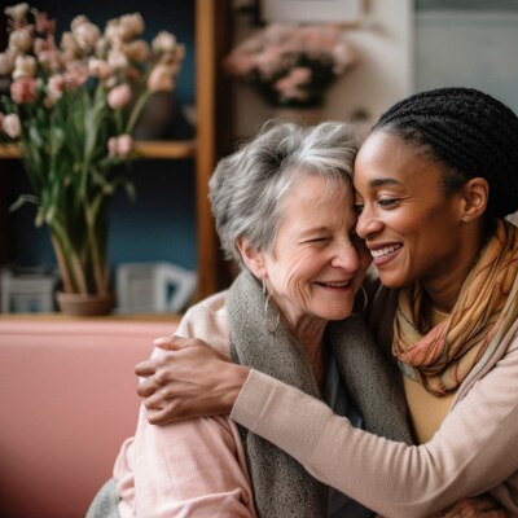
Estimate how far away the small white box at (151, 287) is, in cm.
289.8
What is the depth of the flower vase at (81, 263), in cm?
238.9
